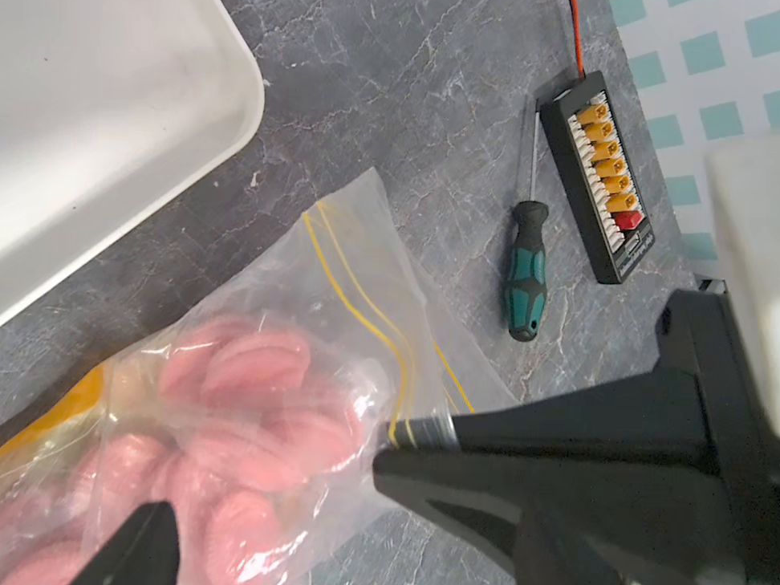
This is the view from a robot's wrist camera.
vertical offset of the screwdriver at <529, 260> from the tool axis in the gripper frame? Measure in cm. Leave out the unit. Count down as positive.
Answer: 8.6
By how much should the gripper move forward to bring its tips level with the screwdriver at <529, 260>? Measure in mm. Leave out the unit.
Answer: 243
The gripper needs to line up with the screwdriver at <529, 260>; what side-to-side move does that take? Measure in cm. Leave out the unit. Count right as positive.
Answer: 12.2
